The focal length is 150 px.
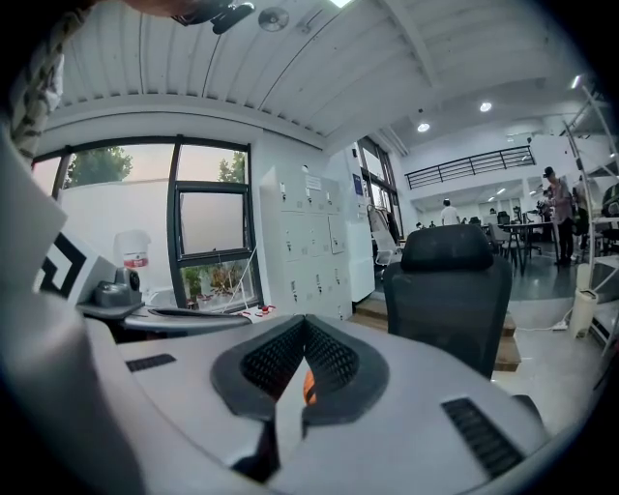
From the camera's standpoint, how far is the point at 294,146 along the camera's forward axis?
1.95 metres

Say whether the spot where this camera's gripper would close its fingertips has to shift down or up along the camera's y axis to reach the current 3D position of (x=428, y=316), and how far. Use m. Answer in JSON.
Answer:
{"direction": "down", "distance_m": 0.218}

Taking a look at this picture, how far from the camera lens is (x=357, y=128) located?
1753 millimetres

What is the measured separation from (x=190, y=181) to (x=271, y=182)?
39.69 inches

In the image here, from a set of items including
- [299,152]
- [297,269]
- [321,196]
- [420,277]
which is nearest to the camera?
[420,277]

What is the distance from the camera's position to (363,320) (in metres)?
1.58

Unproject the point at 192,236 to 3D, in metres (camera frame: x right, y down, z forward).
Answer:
(-1.341, -0.102, 1.454)

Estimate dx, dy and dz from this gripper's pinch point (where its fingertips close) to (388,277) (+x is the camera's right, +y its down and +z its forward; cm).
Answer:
(36.2, 9.2, 48.1)

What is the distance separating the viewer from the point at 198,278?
143.4cm

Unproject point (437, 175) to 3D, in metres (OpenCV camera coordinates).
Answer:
(4.250, -2.279, 3.566)

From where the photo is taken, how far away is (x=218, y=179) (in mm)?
1584

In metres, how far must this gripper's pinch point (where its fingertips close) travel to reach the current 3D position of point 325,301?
1.48

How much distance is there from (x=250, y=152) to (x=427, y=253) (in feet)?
7.40

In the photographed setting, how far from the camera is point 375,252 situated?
2256 millimetres

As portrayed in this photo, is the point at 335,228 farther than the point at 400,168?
No

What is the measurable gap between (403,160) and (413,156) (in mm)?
386

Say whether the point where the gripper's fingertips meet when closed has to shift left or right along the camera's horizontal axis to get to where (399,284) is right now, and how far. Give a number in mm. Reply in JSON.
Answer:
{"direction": "right", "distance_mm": 395}

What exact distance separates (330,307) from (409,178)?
17.403 ft

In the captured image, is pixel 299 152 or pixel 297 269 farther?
pixel 299 152

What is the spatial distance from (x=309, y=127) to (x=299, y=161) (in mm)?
656

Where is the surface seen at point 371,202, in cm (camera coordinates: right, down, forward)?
(174.7, -115.8, 370.1)

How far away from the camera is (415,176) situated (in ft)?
13.52

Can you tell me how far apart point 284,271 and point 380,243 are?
1.73 meters

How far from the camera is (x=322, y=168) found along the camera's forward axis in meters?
2.26

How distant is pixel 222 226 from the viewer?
5.497 ft

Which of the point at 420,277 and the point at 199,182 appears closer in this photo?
the point at 420,277

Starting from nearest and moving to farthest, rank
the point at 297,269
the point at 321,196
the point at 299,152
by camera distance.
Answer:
1. the point at 297,269
2. the point at 321,196
3. the point at 299,152
